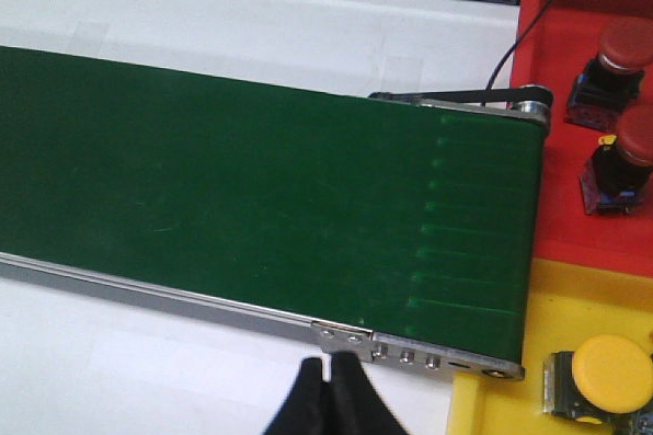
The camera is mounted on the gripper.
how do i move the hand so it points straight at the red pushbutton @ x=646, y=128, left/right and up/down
right by 17.9cm and up by 2.9cm
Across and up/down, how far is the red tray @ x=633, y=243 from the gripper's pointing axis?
right by 20.4cm and down by 5.1cm
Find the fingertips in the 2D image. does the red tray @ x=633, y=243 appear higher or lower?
higher
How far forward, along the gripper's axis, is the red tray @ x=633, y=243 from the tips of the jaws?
23.9cm
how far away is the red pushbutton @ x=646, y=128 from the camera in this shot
30.4cm
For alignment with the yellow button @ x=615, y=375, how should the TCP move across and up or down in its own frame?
right by 13.6cm and down by 7.5cm
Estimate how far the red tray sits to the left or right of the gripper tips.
right by 20.4cm
